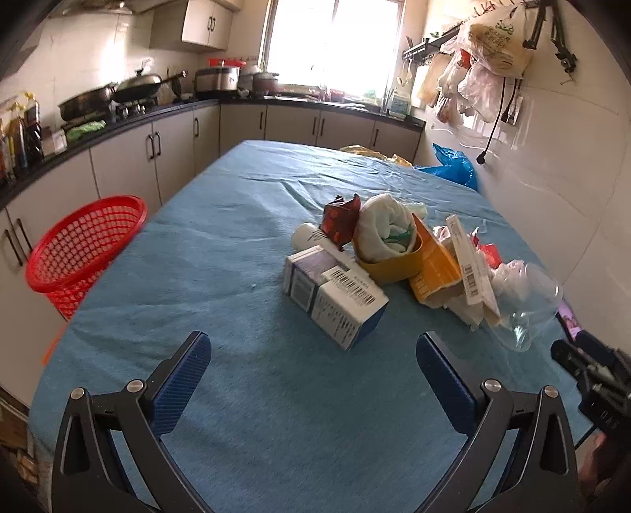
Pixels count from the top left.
Find the depth of the red wrapper near (340, 219).
The camera is 208 mm from the red wrapper near (340, 219).

Pick the farther one: the orange box near (434, 272) or the spot at pixel (411, 150).
It's the spot at pixel (411, 150).

Camera-wise, the spot at pixel (219, 127) or the spot at pixel (478, 92), which is closer?
The spot at pixel (478, 92) is nearer.

Tell me how far into the scene the spot at pixel (242, 188) sits, measured from the camera.
Maybe 339 mm.

